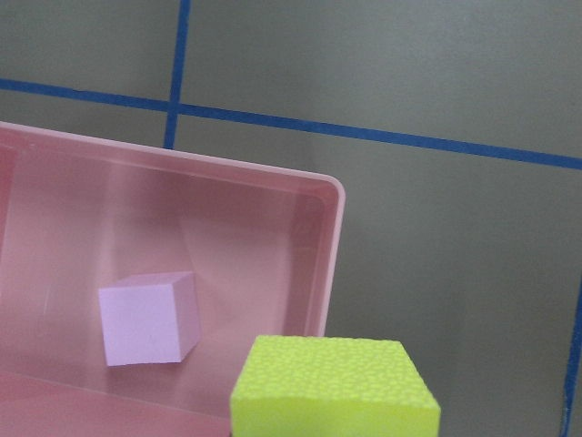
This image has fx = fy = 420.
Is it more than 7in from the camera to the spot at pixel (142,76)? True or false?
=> true
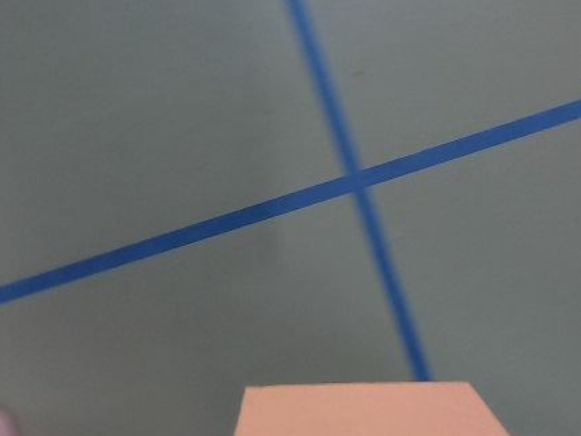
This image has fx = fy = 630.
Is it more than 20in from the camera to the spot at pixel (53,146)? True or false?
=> false
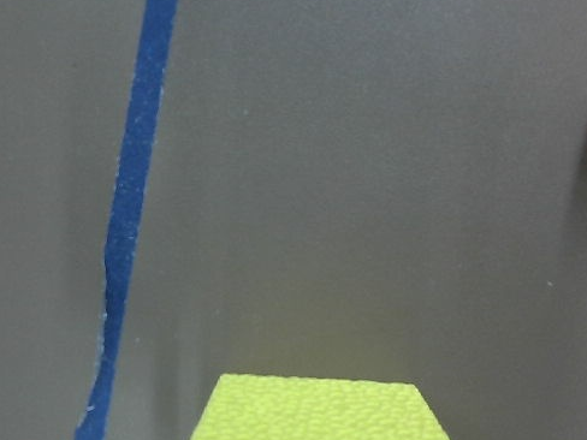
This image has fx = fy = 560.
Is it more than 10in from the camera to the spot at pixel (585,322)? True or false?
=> false
